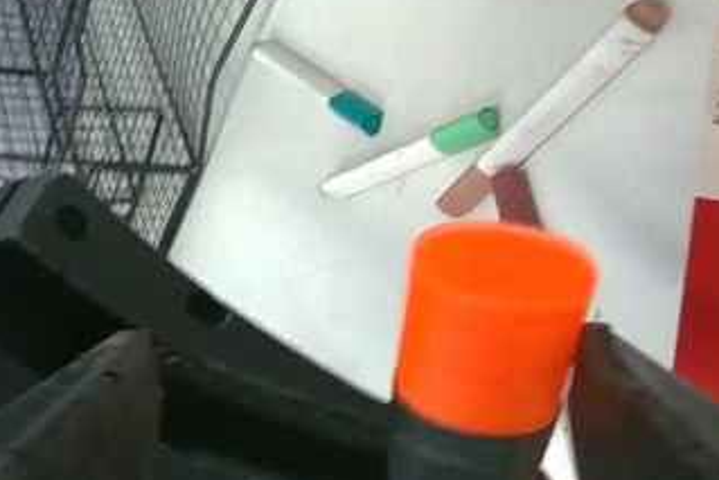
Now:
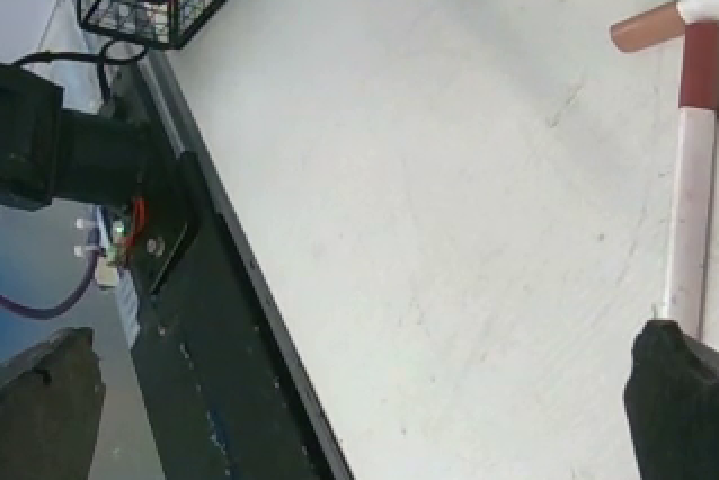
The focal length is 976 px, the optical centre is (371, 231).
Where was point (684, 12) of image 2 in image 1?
[484, 167]
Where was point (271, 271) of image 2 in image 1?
out of view
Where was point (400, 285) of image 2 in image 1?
out of view
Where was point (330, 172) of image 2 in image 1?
hidden
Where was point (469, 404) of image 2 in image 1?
out of view
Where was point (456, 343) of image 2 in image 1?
out of view
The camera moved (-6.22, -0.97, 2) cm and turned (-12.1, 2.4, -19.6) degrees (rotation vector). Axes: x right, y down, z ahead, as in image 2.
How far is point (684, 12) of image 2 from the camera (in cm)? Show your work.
In image 1: (484, 167)
Lens distortion: small
With the camera's turn undone = (484, 167) rotated by (12.1, -2.4, 19.6) degrees = (497, -5)
Parallax in x = 497 − 684 = -187 px
Pixels from centre = 497 − 371 = 126 px
Depth = (focal length × move right − pixels from centre × move ahead) ÷ parallax = (976 × (-6.22) − 126 × 2) ÷ (-187) = (-6070.72 − 252) ÷ (-187) = -6322.72 ÷ (-187) = 33.8 cm
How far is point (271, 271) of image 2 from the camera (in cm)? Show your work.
In image 1: out of view, so can't triangulate
Estimated depth ≈ 53.9 cm
